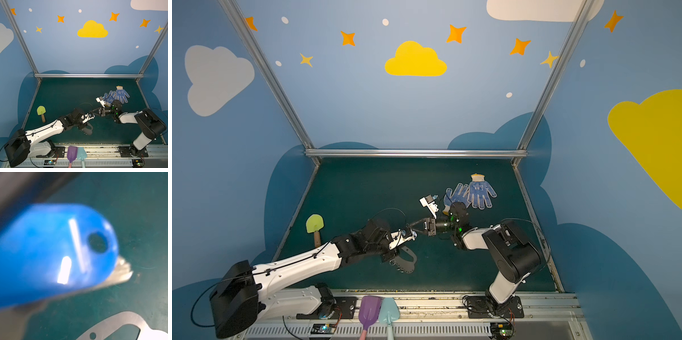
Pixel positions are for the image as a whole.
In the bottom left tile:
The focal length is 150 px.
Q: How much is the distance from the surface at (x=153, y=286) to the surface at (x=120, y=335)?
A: I get 0.070 m.
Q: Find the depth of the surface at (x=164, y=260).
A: Around 0.194 m.
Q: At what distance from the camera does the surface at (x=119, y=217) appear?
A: Depth: 0.230 m.
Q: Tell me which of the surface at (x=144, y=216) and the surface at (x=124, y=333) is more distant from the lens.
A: It would be the surface at (x=144, y=216).
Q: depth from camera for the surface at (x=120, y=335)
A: The depth is 0.169 m.
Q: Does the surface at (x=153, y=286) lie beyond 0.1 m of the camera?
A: Yep.
